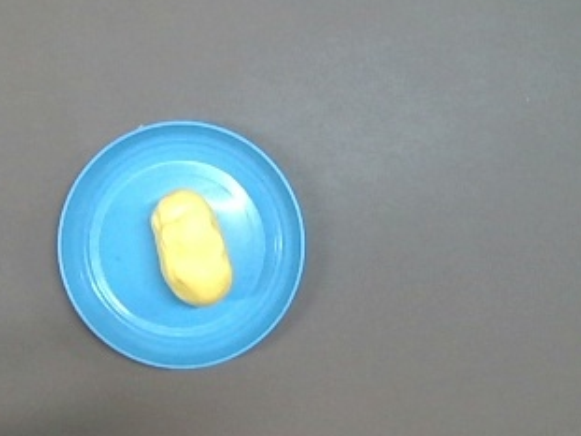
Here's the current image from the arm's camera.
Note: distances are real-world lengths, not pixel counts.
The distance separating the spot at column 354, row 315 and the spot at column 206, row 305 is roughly 125 mm.
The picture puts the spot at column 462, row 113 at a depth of 610 mm.
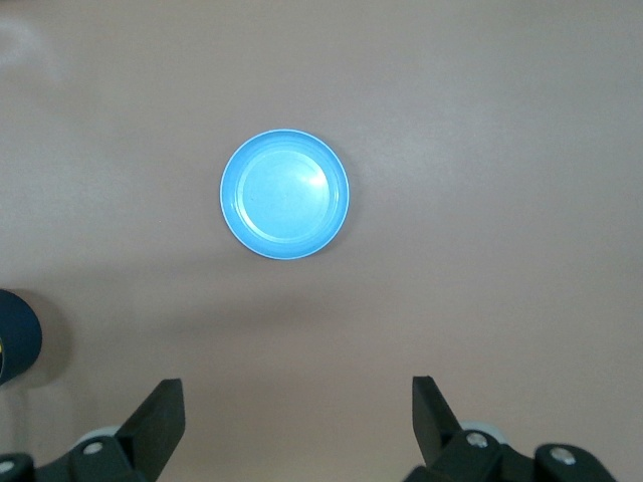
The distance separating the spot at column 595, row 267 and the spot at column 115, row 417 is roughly 832 mm.
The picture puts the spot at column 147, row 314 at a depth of 641 mm.
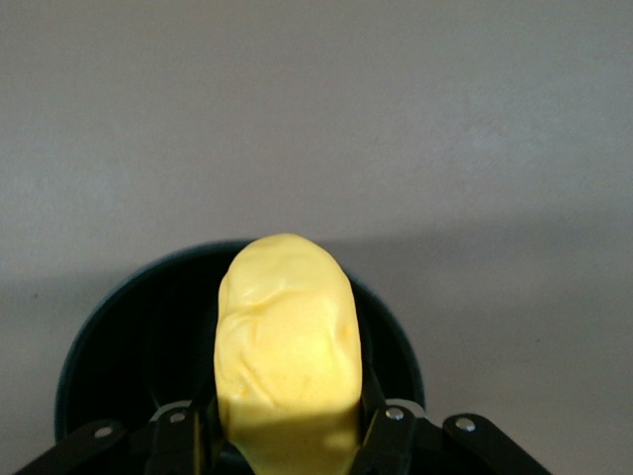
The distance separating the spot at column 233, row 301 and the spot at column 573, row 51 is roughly 282 mm.
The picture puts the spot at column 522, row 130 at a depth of 258 mm.
